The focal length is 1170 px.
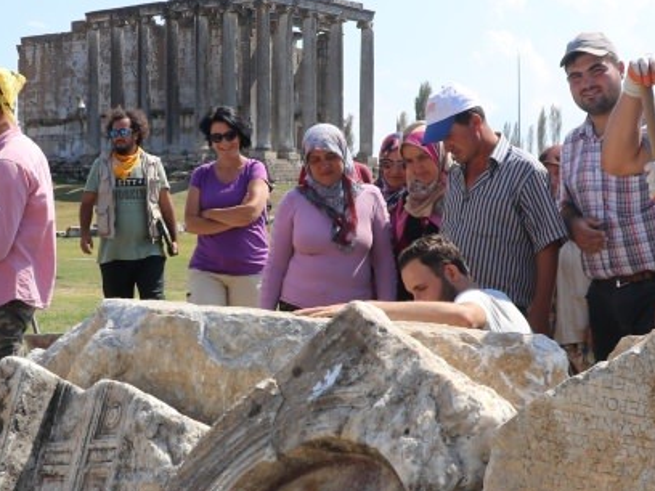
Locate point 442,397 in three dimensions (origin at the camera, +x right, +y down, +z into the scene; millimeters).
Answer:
(305, 405, 3119)

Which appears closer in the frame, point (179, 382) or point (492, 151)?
point (179, 382)

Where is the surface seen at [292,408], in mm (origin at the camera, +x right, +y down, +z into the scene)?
(-97, 459, 3270)

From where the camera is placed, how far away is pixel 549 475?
9.35 feet

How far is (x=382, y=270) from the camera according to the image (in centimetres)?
547

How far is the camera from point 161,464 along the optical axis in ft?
12.0

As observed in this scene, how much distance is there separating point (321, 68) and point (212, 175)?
115 ft

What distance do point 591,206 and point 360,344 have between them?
1771 millimetres

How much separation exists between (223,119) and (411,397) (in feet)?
10.6

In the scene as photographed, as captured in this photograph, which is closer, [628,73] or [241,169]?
[628,73]

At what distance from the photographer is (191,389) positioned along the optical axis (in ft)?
13.3

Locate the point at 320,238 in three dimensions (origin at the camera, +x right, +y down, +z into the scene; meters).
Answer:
(-0.03, -0.03, 5.29)

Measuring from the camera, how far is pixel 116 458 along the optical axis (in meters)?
3.79

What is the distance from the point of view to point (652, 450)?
274 centimetres

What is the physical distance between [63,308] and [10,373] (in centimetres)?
823

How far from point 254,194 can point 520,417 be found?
347 centimetres

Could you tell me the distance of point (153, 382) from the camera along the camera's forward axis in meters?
4.14

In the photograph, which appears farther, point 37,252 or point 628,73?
point 37,252

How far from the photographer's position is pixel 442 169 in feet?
18.6

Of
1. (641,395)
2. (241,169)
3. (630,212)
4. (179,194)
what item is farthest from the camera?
(179,194)

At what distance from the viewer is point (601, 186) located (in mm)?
4647

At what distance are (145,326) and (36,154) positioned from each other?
4.45 feet

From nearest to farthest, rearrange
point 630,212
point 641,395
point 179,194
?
1. point 641,395
2. point 630,212
3. point 179,194
